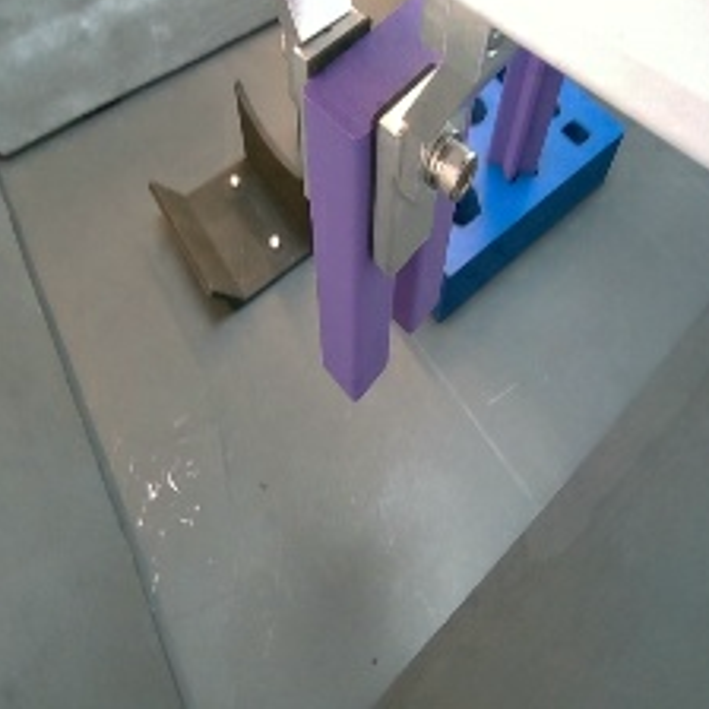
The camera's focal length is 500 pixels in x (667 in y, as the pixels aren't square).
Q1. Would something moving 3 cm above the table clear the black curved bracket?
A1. No.

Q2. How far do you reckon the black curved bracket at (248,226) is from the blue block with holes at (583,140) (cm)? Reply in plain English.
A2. Just about 32.7 cm.

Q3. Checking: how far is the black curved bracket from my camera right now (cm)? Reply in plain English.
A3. About 47.1 cm.

